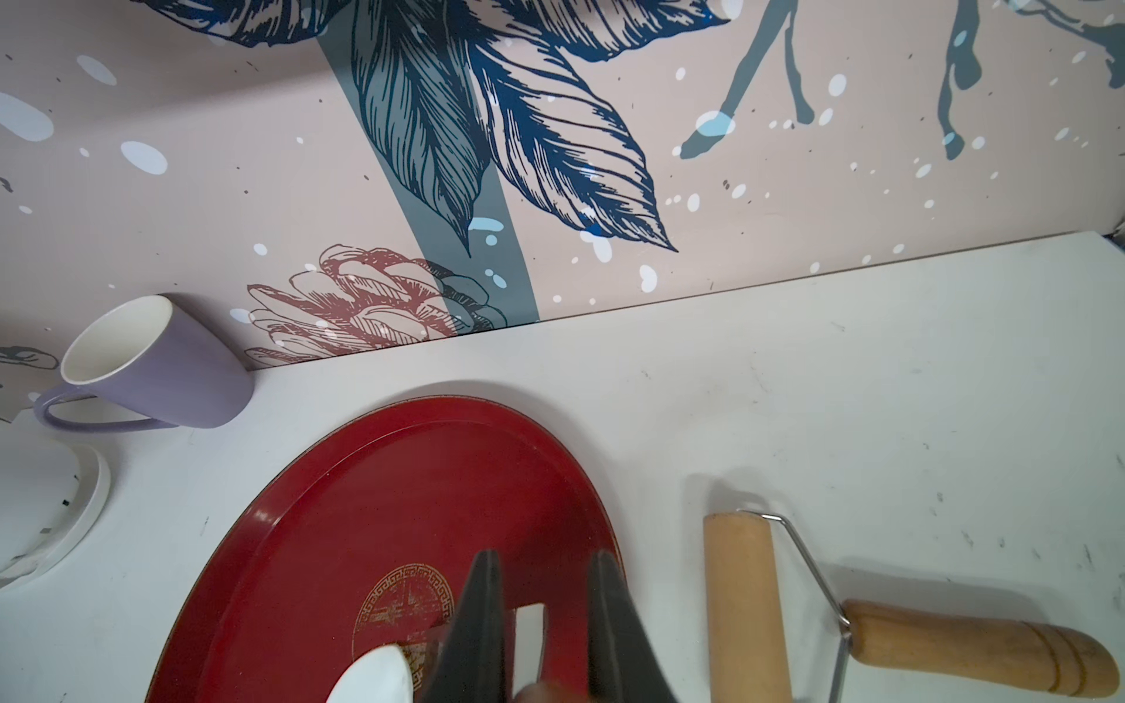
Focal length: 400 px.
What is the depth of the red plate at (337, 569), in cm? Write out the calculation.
True size: about 28.9 cm
Edge pixels: (211, 557), (614, 538)
Apparent size = sqrt((614 - 211)^2 + (557 - 538)^2) = 403 px
Distance = focal length * true size / apparent size = 400 * 28.9 / 403 = 28.7 cm
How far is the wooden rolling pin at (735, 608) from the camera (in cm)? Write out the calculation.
True size: about 3.8 cm
Edge pixels: (707, 610), (780, 607)
Apparent size = sqrt((780 - 707)^2 + (610 - 607)^2) = 73 px
Distance = focal length * true size / apparent size = 400 * 3.8 / 73 = 20.8 cm
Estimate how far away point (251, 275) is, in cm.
34.8
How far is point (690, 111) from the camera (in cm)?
28.9
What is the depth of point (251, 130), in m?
0.269
